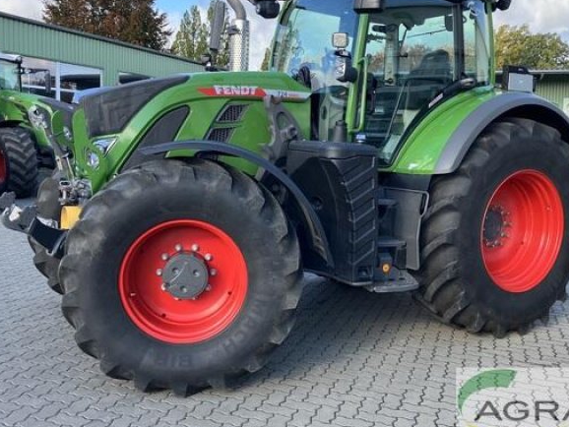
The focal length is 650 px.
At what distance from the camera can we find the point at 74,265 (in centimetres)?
316

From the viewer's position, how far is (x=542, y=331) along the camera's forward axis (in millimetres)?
4517

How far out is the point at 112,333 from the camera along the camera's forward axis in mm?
3216

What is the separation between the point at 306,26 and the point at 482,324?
2335mm

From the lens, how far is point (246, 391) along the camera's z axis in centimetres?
345

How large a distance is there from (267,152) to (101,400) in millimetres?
1669

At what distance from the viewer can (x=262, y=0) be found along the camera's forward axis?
188 inches

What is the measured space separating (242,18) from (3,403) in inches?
109

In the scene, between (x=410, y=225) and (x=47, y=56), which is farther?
(x=47, y=56)

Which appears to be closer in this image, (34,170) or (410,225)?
(410,225)

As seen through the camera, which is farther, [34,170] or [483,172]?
[34,170]

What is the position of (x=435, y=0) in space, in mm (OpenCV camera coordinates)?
(1056, -1490, 4490)

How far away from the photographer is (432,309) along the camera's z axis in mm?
4119

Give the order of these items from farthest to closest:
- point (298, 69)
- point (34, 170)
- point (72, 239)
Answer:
point (34, 170)
point (298, 69)
point (72, 239)

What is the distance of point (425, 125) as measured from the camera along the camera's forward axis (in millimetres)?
4320

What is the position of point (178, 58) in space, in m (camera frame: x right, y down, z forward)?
(-4.12, -6.04, 25.12)

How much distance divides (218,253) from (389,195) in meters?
1.30

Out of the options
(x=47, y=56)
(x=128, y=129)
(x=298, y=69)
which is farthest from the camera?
(x=47, y=56)

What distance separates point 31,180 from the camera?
11323mm

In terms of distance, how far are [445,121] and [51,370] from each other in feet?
9.37

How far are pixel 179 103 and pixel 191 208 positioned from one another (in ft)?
2.64

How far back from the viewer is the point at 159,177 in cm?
322

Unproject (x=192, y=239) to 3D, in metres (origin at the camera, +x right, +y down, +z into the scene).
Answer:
(-0.49, 0.14, 3.42)
